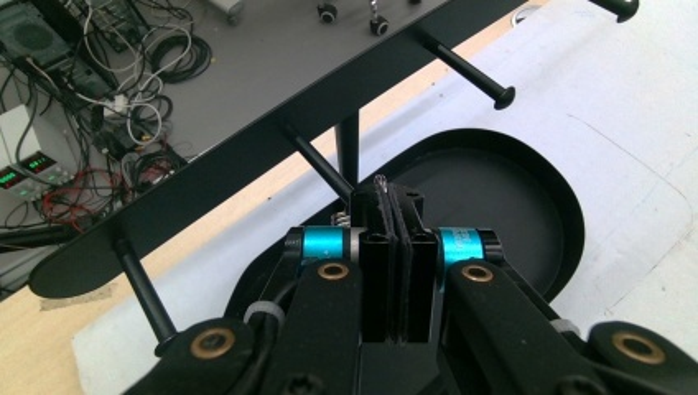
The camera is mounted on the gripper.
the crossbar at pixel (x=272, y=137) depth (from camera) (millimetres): 123
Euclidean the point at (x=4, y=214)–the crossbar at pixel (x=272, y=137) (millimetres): 1438
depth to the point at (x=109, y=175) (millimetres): 1108
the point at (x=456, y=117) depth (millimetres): 340
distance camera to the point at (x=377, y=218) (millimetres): 95
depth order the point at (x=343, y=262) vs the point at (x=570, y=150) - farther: point at (x=570, y=150)
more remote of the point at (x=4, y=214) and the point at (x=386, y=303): point at (x=4, y=214)
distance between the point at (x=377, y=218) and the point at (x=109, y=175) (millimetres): 1266
